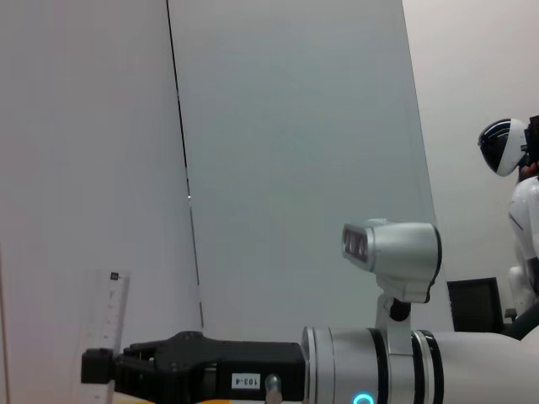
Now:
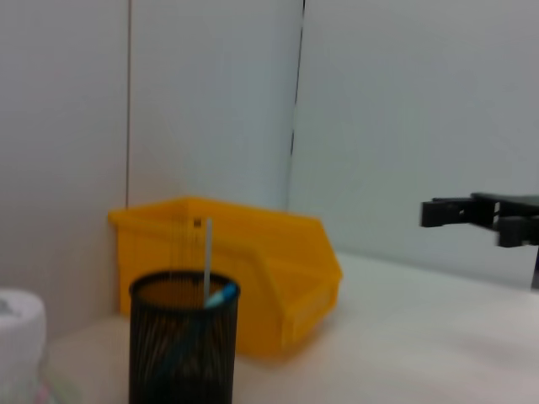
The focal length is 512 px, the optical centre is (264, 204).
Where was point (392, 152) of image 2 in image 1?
[300, 302]
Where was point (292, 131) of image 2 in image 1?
[199, 300]
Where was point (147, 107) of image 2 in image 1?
[26, 313]
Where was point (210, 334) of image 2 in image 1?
out of view
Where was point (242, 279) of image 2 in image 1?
out of view
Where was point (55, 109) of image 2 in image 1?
out of view
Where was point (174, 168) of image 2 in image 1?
[67, 372]
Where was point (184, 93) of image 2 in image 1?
[69, 288]
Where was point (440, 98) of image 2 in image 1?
[329, 242]
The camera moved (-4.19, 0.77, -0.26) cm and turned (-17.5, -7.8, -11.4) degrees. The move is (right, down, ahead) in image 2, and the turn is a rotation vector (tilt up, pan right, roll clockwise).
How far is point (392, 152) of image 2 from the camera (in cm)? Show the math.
Match in image 1: (300, 302)
Lens distortion: small
With the camera's turn undone = (300, 302) rotated by (17.5, 7.8, 11.4) degrees = (366, 158)
Shift in x = 366 - 392 = -26 px
Pixels from centre = 366 - 264 = 102 px
Depth = (focal length · move right - pixels from centre · move ahead) / shift = (512 · (-4.19) - 102 · (-0.26)) / (-26) = (-2145.28 - (-26.52)) / (-26) = -2118.76 / (-26) = 81.5 cm
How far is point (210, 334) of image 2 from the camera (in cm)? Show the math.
Match in image 1: out of view, so can't triangulate
Depth by eye ≈ 35.5 cm
